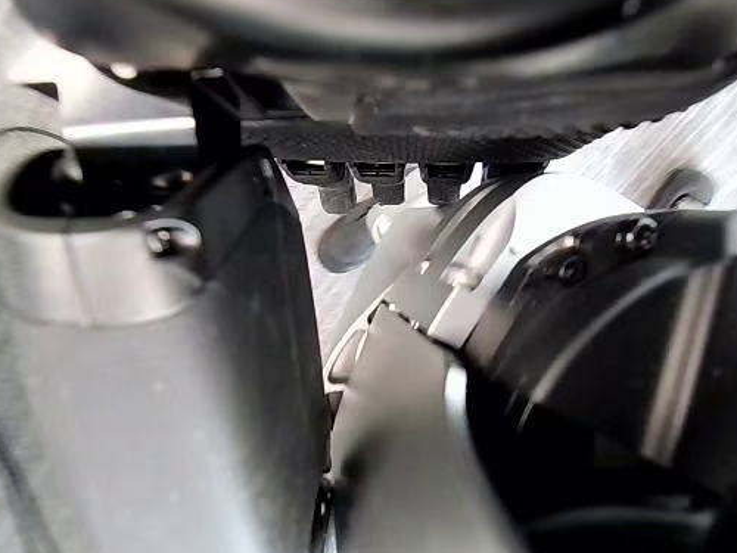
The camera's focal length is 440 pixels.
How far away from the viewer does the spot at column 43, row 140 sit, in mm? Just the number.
638

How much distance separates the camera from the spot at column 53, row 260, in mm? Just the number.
46

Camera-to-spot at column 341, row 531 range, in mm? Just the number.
81

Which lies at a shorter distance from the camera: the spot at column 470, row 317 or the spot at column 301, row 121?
spot at column 301, row 121

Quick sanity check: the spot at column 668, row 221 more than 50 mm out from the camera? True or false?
true

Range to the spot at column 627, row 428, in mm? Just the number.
61

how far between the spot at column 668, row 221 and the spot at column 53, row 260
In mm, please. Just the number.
88

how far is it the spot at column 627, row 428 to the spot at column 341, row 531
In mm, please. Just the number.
53

